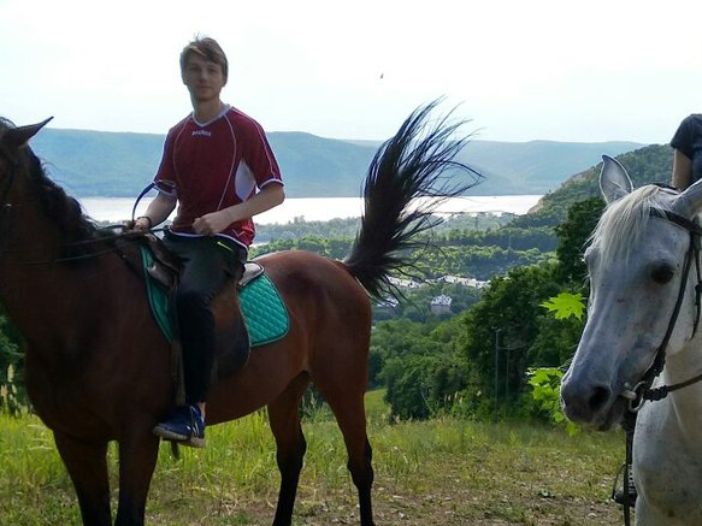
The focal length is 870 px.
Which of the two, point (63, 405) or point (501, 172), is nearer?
point (63, 405)

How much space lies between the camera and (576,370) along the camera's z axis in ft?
8.48

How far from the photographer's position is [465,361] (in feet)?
119

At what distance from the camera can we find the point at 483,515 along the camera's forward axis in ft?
22.9

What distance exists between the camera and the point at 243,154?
4.61 meters

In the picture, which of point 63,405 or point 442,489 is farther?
point 442,489

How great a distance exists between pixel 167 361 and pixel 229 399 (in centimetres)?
58

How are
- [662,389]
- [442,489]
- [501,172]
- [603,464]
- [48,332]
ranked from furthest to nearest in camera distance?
[501,172] > [603,464] > [442,489] > [48,332] > [662,389]

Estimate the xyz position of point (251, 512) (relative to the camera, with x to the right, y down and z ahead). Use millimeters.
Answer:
(-746, 1869, 6648)

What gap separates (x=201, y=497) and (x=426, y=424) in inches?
224

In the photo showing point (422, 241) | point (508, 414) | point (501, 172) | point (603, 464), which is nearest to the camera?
point (422, 241)

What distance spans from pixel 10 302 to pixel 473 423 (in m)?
9.37

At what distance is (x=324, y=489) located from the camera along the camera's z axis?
7.27 m

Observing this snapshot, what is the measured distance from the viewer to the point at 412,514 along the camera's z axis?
687 cm

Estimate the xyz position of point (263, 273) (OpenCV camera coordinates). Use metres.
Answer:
(-0.51, 0.06, 5.08)

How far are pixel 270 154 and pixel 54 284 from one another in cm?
132

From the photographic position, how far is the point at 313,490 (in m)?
7.23

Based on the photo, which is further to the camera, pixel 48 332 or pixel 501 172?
pixel 501 172

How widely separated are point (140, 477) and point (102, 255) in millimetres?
1057

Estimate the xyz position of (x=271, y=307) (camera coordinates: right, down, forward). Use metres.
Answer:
(-0.45, 0.25, 4.99)

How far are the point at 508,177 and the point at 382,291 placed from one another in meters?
69.1

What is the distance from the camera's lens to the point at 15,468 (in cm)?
676

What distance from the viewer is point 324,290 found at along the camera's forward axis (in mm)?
5541
